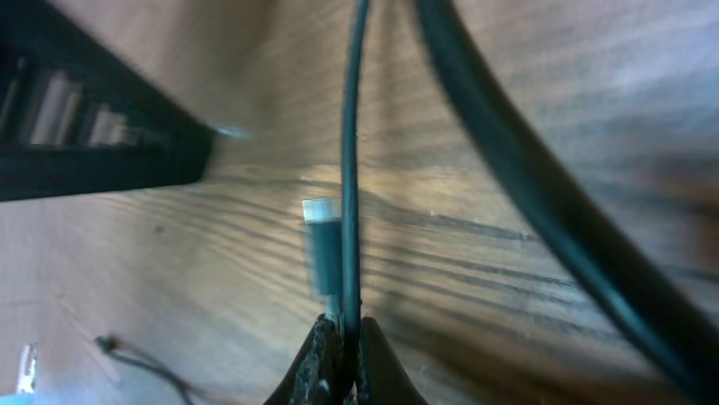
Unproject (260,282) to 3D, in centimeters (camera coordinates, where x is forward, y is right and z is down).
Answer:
(15.8, -4.3, 3.5)

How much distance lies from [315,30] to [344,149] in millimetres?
55

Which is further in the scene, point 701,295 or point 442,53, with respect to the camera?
point 442,53

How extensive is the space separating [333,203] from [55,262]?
571 millimetres

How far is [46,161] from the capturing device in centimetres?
8.4

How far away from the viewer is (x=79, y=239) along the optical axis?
407mm

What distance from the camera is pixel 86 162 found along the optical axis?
0.293 feet

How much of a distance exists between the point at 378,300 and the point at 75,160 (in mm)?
90

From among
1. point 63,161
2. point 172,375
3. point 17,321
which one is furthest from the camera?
point 17,321

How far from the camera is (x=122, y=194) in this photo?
303mm

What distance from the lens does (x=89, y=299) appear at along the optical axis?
0.366m

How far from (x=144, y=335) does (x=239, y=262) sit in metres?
0.141

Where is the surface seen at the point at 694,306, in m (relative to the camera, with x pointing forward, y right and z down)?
(0.065, 0.060, 0.019)

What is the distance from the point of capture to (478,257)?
9.3 cm

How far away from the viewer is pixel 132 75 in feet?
0.316

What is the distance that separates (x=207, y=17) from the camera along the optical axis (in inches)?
8.10

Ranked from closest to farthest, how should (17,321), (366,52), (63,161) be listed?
1. (63,161)
2. (366,52)
3. (17,321)

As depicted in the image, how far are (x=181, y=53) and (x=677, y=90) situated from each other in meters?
0.248

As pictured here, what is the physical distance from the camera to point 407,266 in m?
0.107

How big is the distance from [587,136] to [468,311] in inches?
1.95

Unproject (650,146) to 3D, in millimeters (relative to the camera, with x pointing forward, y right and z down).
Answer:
(70, 56, -11)

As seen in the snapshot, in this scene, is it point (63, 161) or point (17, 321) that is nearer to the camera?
point (63, 161)

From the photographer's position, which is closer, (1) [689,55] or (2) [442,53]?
(1) [689,55]
